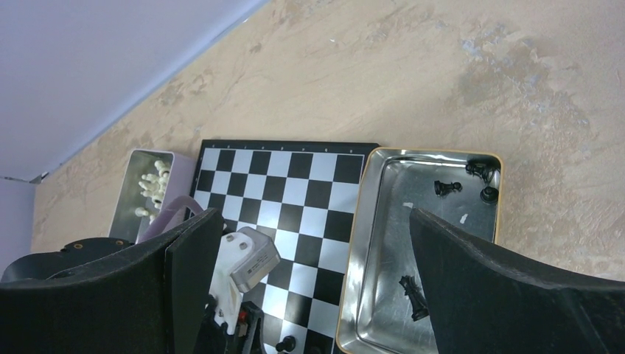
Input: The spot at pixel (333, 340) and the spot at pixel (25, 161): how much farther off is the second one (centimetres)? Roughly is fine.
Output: 41 cm behind.
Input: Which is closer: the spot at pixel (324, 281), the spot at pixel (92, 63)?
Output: That would be the spot at pixel (324, 281).
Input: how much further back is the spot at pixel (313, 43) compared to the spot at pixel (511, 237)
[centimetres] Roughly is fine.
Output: 16 cm, approximately.
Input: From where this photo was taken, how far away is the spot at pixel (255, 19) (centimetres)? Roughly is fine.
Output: Approximately 51 cm.
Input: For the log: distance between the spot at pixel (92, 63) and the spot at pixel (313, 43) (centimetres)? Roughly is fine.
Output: I get 41 cm.
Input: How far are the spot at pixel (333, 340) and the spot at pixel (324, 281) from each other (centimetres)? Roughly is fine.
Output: Roughly 6 cm in a straight line.
